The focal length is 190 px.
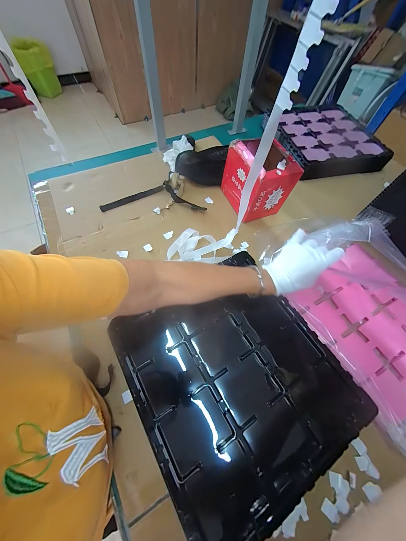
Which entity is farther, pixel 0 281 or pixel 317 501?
pixel 317 501

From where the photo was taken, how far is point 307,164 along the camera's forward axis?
0.589 m

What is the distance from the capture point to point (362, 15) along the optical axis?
1.189 meters

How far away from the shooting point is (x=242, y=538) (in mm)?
240

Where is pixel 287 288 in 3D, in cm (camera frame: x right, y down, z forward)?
(15.0, 3.2, 33.9)

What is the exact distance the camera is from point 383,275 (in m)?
0.466

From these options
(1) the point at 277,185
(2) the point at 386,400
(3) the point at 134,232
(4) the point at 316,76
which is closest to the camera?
(2) the point at 386,400

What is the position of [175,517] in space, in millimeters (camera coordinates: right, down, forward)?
(-39, 356, 275)

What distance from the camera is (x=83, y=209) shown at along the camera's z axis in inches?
20.63

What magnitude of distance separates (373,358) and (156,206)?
24.17 inches

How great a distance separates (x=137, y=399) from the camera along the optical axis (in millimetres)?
310

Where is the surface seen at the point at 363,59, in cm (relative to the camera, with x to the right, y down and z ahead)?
(106.6, -140.2, 126.7)

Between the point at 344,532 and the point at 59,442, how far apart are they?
0.284 m

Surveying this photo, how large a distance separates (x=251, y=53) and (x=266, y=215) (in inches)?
19.36

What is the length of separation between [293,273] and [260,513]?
33.9 cm

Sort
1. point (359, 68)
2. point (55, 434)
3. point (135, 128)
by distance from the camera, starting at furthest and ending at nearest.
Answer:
point (135, 128) → point (359, 68) → point (55, 434)

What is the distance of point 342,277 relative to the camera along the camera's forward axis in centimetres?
45.4

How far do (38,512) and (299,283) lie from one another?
391 mm

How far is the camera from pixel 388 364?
0.373m

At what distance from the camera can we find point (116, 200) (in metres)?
0.556

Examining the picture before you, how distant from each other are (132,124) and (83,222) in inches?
82.83

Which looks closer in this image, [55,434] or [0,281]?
[0,281]

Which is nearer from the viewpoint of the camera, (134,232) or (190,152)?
(134,232)
